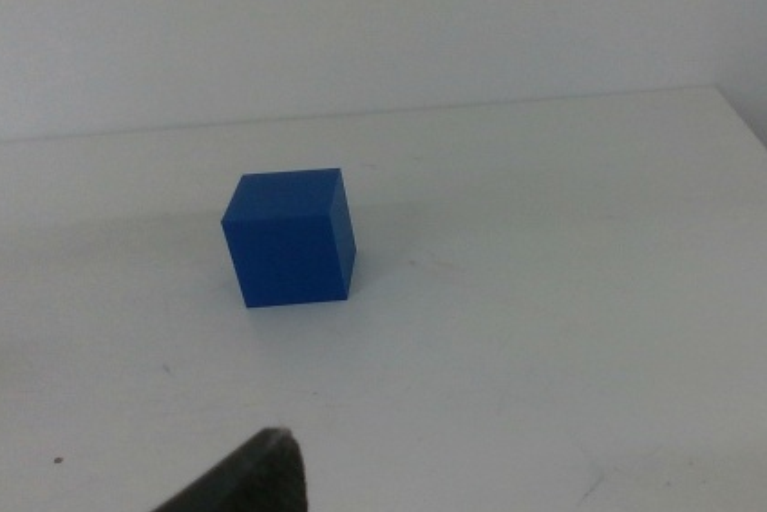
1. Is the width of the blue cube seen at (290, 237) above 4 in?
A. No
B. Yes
A
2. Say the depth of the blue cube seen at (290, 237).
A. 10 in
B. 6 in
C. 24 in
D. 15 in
D
